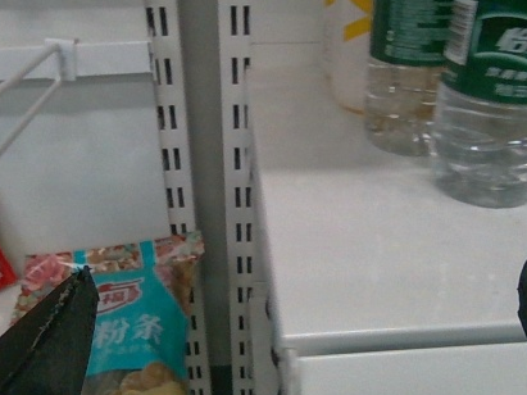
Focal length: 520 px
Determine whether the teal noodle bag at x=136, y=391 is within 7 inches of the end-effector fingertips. no
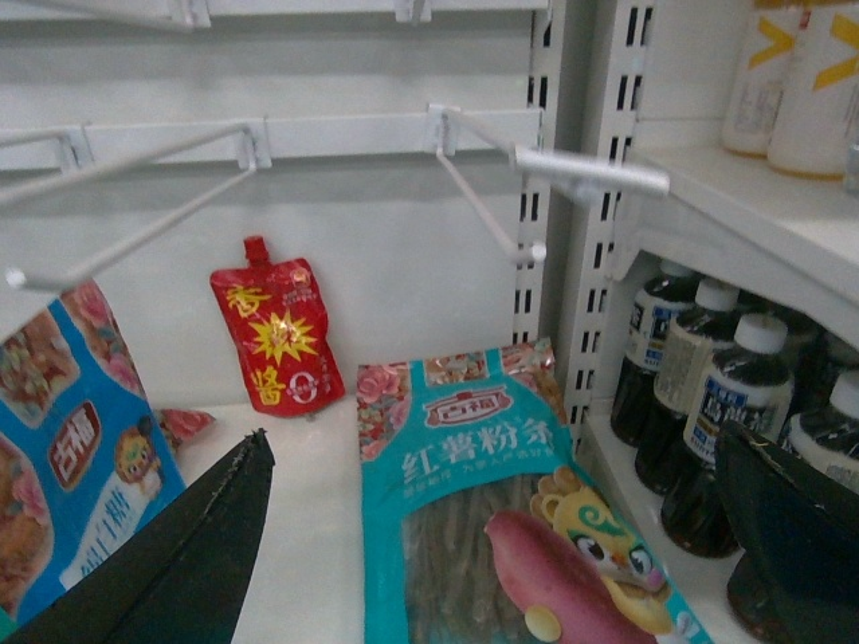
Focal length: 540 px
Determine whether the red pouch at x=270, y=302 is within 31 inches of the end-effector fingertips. yes
